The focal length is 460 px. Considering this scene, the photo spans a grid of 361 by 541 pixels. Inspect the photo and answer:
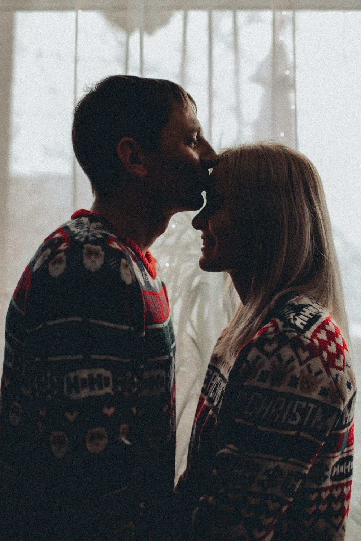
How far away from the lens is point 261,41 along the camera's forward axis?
71.7 inches

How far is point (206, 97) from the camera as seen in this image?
5.98 feet

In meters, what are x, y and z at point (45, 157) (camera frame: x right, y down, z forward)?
(-0.56, -0.46, 1.87)

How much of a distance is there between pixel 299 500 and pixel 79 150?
2.74ft

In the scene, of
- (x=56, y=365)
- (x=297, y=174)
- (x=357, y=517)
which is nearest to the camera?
(x=56, y=365)

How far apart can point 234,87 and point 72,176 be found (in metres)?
0.74

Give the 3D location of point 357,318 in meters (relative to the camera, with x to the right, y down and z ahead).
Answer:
(0.72, 0.19, 1.84)

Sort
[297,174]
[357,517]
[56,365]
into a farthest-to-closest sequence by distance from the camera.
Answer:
[357,517] → [297,174] → [56,365]

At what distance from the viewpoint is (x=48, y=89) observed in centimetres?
186

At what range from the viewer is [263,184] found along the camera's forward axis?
3.15ft

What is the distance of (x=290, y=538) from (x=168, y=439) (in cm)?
28

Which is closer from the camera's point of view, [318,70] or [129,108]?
[129,108]

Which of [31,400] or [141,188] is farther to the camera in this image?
[141,188]

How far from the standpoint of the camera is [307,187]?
3.18 ft

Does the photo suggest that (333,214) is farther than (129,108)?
Yes

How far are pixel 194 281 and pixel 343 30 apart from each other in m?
1.18

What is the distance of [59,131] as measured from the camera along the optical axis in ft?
6.12

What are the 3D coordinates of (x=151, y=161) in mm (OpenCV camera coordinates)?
(-65, -239, 1000)

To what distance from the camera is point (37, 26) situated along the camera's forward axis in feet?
6.11

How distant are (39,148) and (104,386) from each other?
1419 mm

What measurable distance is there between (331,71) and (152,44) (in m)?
0.73

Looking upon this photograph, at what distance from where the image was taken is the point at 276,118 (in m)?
1.83

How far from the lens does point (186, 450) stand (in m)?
1.69
